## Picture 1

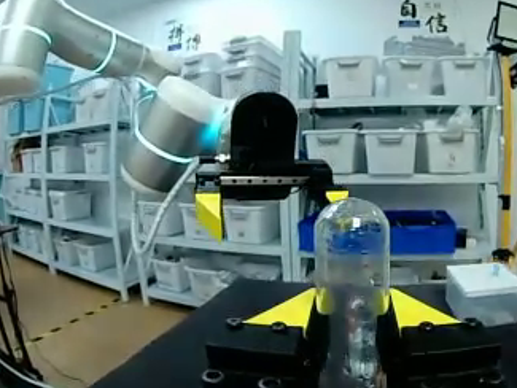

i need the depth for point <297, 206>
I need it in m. 1.87
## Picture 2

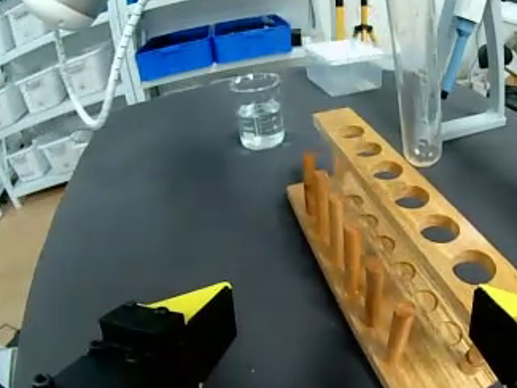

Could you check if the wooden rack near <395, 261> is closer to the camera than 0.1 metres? No.
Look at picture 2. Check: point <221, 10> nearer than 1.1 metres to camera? No.
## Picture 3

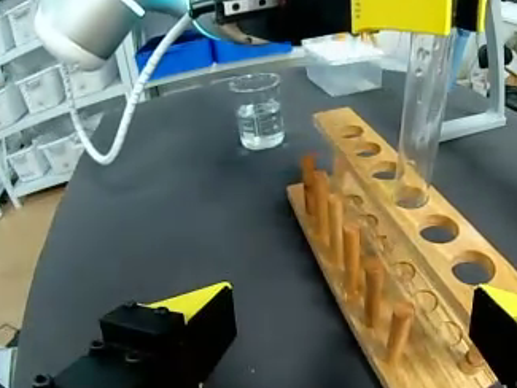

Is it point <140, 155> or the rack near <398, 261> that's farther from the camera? point <140, 155>
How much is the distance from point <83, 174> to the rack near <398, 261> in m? 0.45
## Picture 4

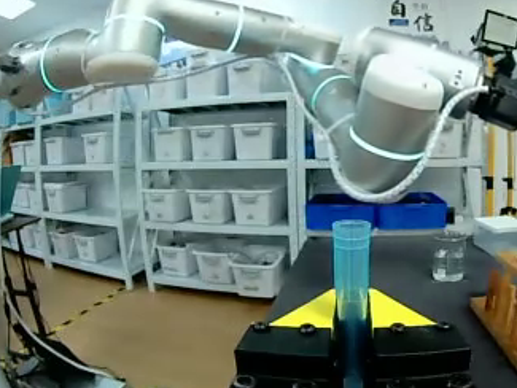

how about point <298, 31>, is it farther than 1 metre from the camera No.
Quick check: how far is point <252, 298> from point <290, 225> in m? 0.62
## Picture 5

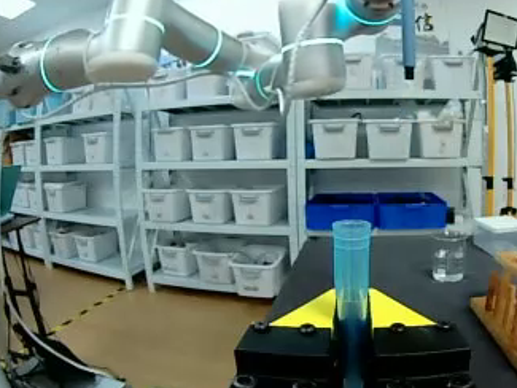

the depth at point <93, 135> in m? 2.48
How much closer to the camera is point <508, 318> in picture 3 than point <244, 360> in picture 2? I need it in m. 0.14
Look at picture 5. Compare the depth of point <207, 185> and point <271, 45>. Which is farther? point <207, 185>
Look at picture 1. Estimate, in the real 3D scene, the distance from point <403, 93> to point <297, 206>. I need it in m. 0.86
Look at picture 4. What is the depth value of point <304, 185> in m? 2.04
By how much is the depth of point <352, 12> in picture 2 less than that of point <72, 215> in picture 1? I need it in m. 0.78
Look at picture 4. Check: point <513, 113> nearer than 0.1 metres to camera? No.
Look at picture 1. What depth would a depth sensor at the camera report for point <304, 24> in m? 2.31
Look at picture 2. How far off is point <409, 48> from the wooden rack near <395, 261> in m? 0.16
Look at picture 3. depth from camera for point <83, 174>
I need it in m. 0.47
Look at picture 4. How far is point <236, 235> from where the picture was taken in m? 2.58
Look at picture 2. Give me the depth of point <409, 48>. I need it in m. 0.13
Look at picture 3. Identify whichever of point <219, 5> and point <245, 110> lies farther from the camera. point <245, 110>
